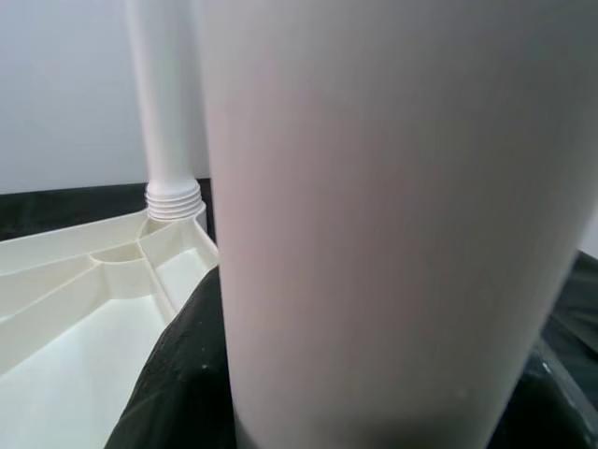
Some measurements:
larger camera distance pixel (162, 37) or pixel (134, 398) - pixel (162, 37)
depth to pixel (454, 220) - 51 mm
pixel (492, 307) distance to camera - 58 mm
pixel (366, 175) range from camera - 49 mm
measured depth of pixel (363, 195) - 50 mm
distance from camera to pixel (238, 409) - 61 mm
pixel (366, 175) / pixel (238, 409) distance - 42 mm
